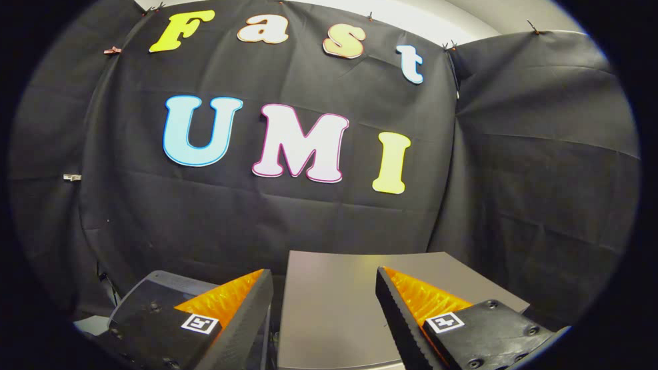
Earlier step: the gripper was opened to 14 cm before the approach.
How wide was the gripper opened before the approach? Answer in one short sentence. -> It was opened to 14 cm.
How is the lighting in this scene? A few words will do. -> Bright enough, fairly even indoor light
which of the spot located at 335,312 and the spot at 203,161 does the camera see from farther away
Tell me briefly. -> the spot at 203,161
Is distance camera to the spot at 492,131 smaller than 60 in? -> Yes
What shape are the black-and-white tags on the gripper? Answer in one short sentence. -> The tags are square.
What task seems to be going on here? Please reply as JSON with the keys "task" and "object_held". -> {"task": "unclear, the open gripper is facing a plain grey box-like object", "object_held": null}
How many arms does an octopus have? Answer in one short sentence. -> An octopus has eight arms.
